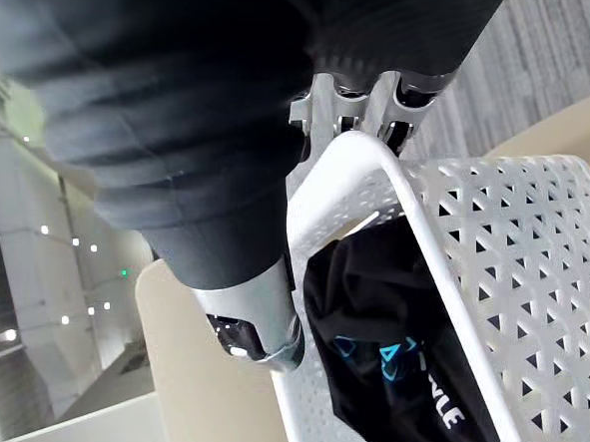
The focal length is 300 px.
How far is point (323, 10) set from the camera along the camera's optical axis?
5.5 cm

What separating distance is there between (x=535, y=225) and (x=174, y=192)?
0.417 feet

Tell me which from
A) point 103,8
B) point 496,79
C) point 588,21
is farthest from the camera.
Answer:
point 496,79

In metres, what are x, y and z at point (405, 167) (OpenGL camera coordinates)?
(0.037, 0.018, -0.102)

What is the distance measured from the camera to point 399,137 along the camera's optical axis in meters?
0.15

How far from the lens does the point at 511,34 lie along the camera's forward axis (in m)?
0.56

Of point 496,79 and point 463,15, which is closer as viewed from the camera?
point 463,15

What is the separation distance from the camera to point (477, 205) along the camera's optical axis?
107mm

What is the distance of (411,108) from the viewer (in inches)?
5.19

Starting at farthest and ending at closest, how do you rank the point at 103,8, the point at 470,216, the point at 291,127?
the point at 470,216 > the point at 291,127 > the point at 103,8

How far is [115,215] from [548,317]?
0.13m

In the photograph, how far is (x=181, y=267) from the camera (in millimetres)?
68

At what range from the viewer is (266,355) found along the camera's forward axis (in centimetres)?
9.6

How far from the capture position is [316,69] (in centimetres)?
7.5

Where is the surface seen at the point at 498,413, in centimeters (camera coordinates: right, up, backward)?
(5.1, -4.9, -7.5)

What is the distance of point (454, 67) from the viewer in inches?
3.73

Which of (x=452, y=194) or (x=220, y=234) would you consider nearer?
(x=220, y=234)

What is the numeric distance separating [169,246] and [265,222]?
21 mm

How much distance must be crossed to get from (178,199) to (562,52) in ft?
2.31

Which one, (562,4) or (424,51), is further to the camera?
(562,4)

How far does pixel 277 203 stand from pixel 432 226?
0.05 meters

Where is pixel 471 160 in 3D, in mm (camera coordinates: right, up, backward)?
(69, 24, -119)

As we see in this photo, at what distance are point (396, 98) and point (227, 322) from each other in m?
0.11
